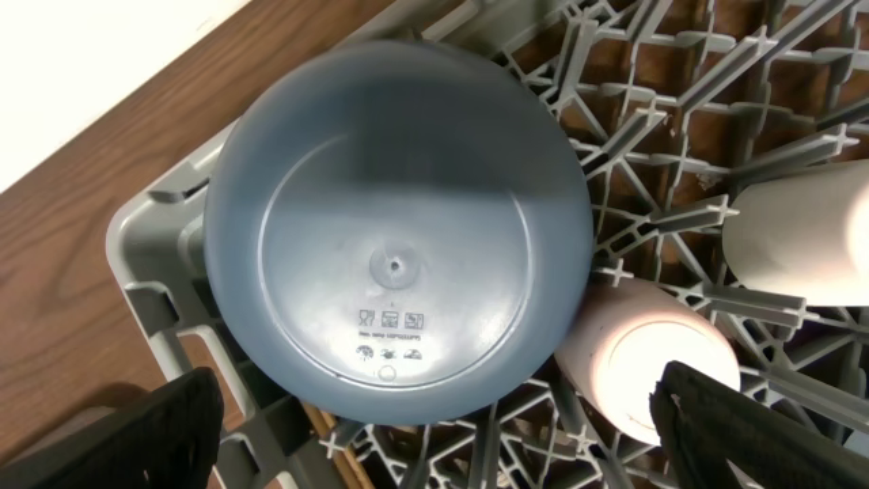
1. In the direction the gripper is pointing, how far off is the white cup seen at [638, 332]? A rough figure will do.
0.08 m
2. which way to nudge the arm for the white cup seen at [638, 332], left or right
Right
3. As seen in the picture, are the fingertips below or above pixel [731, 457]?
Above
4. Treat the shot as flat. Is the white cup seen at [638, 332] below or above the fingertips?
Above
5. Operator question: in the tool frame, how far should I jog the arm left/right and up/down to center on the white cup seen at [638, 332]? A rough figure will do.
0.08 m to the right; 0.04 m down
